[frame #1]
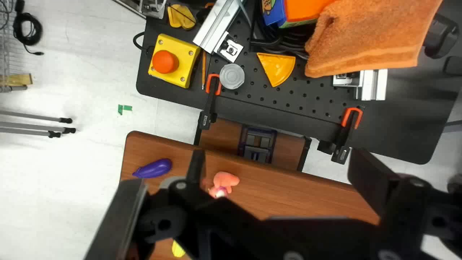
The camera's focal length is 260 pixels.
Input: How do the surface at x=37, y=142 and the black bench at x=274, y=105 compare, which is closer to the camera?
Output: That's the black bench at x=274, y=105.
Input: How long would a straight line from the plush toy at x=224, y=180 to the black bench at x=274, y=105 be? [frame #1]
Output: Best guess: 0.172 meters.
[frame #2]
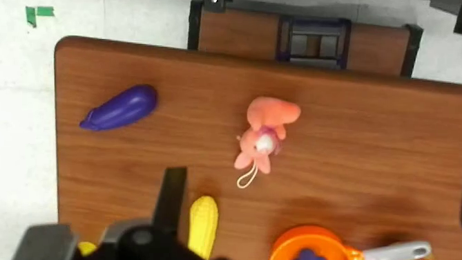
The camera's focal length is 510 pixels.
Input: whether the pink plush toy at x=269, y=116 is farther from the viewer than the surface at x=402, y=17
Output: no
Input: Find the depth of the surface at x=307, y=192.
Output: Looks like 0.532 meters.
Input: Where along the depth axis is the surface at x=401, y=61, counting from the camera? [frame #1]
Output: The surface at x=401, y=61 sits about 0.401 meters away.
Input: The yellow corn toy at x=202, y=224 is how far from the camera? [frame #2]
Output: It's 0.513 meters away.
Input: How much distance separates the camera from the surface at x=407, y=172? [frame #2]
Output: It's about 0.511 meters away.
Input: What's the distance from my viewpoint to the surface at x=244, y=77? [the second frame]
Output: Depth: 0.497 meters.
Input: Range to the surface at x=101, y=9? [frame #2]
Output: Estimated at 1.296 meters.
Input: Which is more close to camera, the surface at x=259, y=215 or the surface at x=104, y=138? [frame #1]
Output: The surface at x=259, y=215 is closer.
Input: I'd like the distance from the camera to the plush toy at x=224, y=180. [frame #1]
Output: Depth: 0.498 meters.
